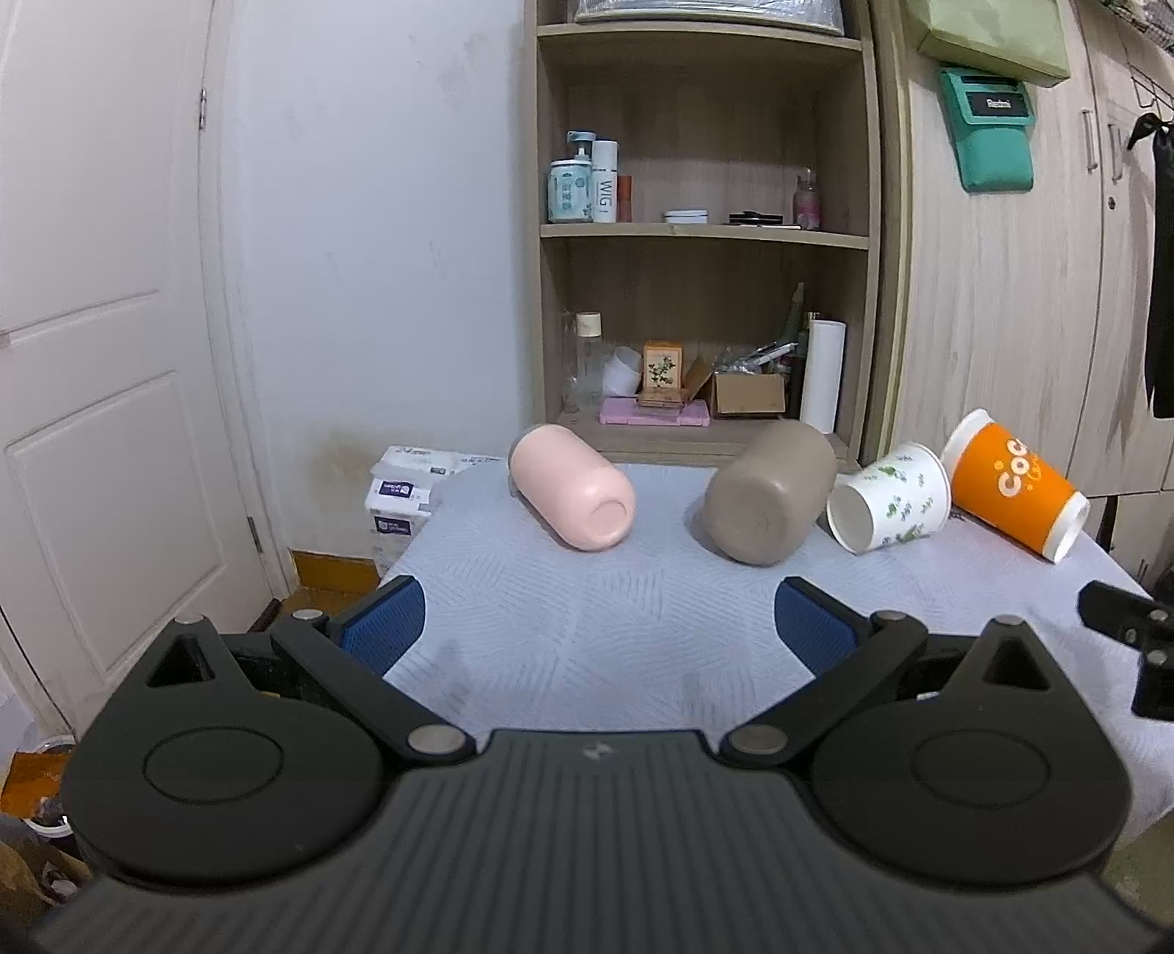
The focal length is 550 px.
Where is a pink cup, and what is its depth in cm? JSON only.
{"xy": [573, 489], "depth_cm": 35.2}
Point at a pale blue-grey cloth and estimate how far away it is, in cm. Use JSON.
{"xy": [588, 624], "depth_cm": 29.8}
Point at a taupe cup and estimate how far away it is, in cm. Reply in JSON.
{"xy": [767, 496], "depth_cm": 32.2}
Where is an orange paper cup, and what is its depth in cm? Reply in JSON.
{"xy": [1017, 485], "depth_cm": 33.6}
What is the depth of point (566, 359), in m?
0.885
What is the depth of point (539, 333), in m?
0.745
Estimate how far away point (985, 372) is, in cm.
62.4
